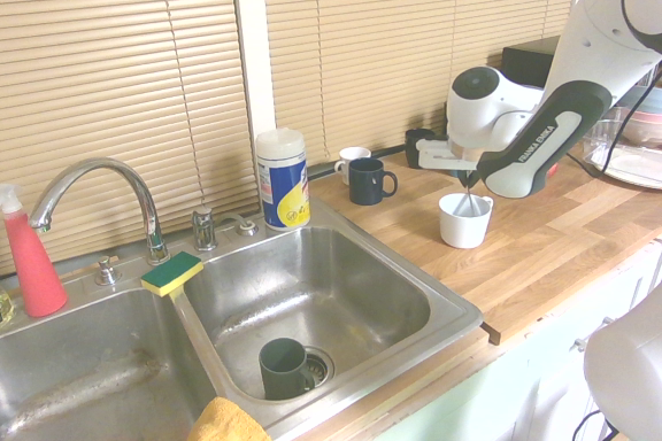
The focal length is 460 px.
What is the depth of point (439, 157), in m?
0.892
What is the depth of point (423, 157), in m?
0.898
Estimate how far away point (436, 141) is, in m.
0.869
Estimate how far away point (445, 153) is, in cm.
86.8
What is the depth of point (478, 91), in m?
0.696
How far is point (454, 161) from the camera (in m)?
0.887
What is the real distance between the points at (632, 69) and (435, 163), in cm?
43.2
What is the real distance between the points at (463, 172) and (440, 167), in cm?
5.5
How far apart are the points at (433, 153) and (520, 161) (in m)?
0.245
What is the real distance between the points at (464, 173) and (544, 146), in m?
0.338
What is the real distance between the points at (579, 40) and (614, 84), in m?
0.062
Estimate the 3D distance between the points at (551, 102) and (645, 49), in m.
0.104
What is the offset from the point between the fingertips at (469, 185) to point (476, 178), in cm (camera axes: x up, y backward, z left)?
1.6, 5.2, 0.6
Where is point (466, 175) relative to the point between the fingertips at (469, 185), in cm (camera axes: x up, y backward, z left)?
2.4, 5.5, 2.8
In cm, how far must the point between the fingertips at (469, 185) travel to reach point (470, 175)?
6.7
